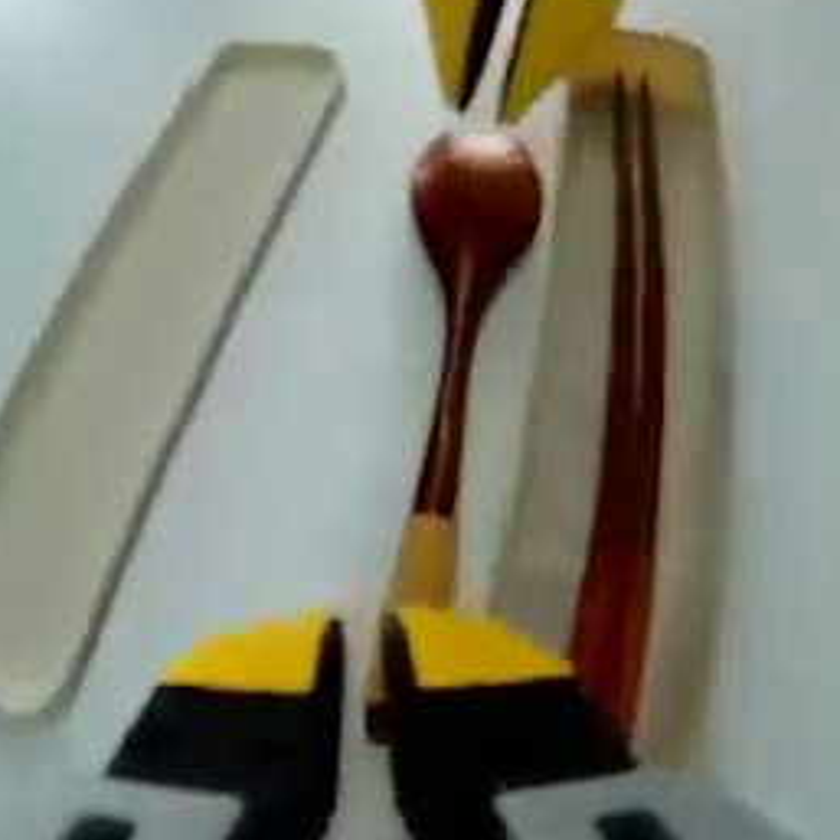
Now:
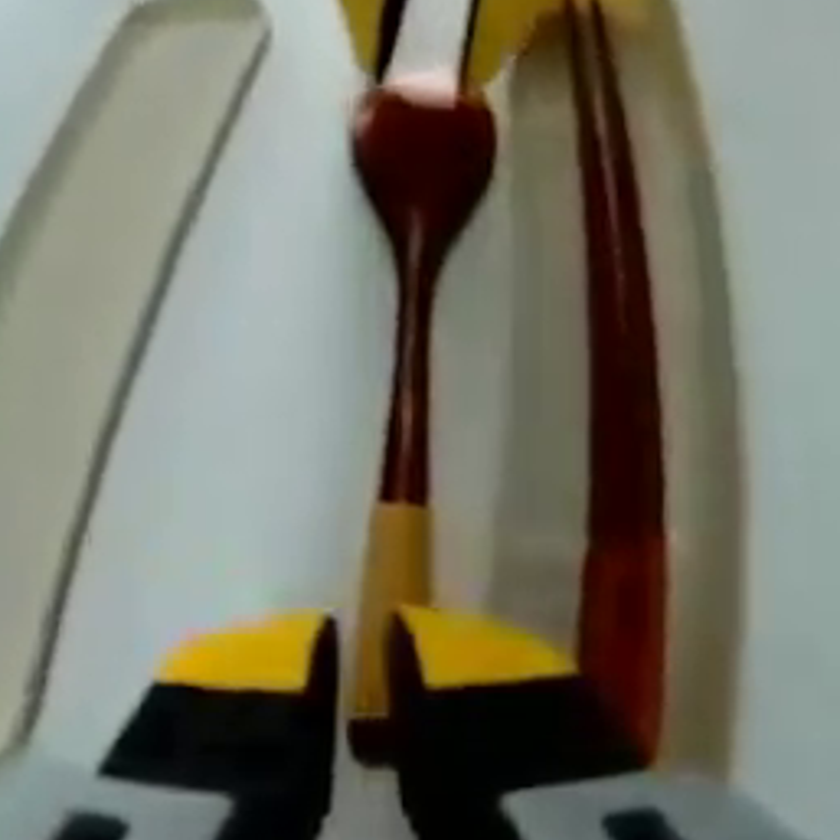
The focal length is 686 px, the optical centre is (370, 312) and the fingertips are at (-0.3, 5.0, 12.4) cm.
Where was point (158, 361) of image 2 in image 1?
[222, 383]
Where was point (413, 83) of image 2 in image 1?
[475, 148]
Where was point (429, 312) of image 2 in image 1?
[472, 348]
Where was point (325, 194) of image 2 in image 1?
[384, 248]
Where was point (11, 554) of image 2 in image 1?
[73, 537]
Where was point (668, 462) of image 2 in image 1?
[665, 491]
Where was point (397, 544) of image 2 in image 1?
[426, 551]
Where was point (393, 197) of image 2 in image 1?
[447, 245]
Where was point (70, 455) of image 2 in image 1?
[133, 458]
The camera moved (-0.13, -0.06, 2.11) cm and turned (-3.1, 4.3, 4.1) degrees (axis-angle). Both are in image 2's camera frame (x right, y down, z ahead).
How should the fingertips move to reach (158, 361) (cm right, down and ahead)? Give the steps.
Match in image 1: (222, 383)
Lens distortion: too large to triangulate
Estimated depth ≈ 16.3 cm
Right of the camera ≈ -5.2 cm
Down from the camera ≈ 1.2 cm
From the fingertips = (right, down, depth) − fingertips = (-5.2, 1.2, 16.3) − (-0.3, 5.0, 12.4) = (-4.9, -3.8, 3.9) cm
Between the fingers? no
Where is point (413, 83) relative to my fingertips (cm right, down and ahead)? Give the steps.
Match in image 1: (475, 148)
Lens distortion: too large to triangulate
Estimated depth ≈ 19.7 cm
Right of the camera ≈ 1.3 cm
Down from the camera ≈ -6.9 cm
From the fingertips = (right, down, depth) − fingertips = (1.3, -6.9, 19.7) − (-0.3, 5.0, 12.4) = (1.6, -11.9, 7.3) cm
Between the fingers? no
